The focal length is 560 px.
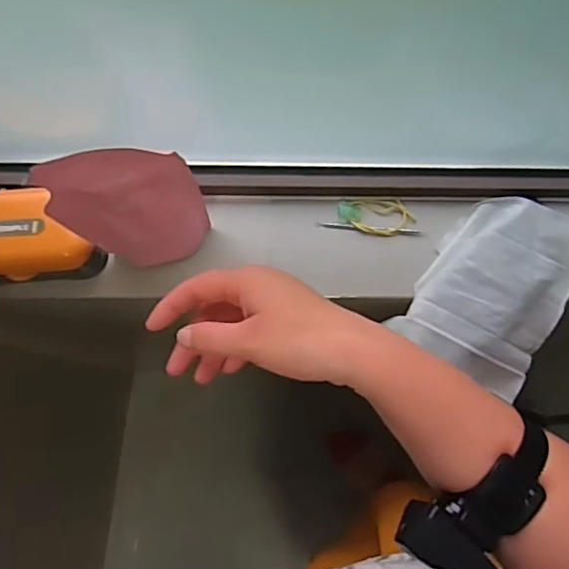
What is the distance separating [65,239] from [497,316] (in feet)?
1.340

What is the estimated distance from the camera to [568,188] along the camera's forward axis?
58.3 cm

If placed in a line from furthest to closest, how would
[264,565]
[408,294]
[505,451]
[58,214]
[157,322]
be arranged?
[264,565]
[408,294]
[58,214]
[157,322]
[505,451]

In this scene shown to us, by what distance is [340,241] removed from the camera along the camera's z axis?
0.564 metres

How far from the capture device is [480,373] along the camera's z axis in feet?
1.716

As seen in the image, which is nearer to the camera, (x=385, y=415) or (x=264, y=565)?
(x=385, y=415)

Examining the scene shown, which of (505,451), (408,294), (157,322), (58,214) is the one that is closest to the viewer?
(505,451)

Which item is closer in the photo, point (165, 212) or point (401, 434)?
point (401, 434)

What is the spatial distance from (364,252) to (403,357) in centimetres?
21.4

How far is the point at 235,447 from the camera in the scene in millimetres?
1480

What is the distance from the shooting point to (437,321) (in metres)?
0.515

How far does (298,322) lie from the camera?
1.185ft

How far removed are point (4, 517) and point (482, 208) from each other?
96.1 centimetres

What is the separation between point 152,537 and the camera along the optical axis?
151.3 centimetres

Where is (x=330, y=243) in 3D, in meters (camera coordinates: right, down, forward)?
(0.048, -0.043, 0.566)

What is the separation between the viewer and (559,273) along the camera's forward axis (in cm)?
52.4

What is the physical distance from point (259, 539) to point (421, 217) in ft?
3.706

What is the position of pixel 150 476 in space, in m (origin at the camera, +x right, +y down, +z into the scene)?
(-0.313, 0.460, 1.528)

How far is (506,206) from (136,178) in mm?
347

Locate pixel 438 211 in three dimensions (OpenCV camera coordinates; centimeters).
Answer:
(16.0, -7.6, 56.1)

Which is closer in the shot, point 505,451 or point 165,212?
point 505,451

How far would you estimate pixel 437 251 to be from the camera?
55.0 cm
